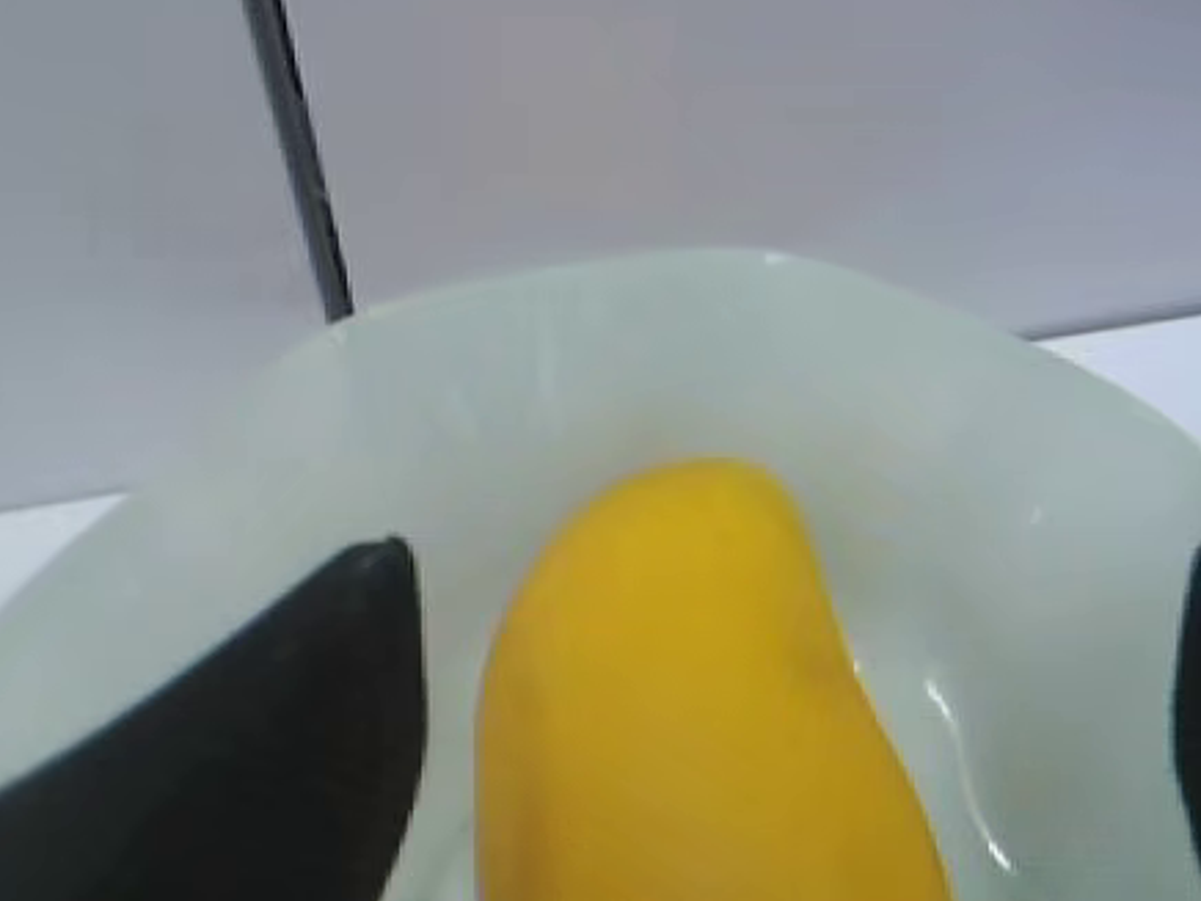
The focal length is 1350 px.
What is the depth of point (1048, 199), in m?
0.258
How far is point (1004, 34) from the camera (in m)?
0.214
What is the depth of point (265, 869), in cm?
8.9
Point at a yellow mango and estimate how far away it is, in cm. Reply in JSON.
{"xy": [701, 819], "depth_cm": 18.6}
